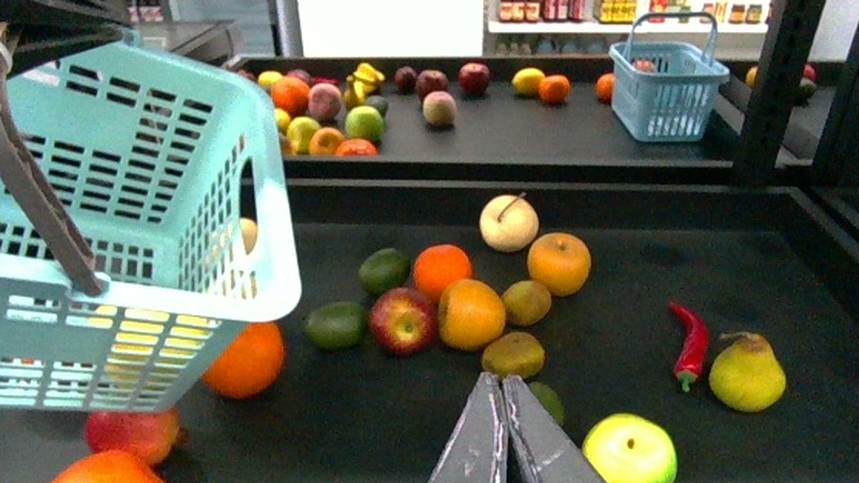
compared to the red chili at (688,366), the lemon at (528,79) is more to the left in this shot.
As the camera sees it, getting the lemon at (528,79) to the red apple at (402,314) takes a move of 298 mm left, 600 mm down and 1112 mm back.
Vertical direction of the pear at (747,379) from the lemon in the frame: down
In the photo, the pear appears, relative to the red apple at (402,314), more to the right.
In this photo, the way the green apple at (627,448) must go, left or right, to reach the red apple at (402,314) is left.
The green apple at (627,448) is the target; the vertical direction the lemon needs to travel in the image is down.
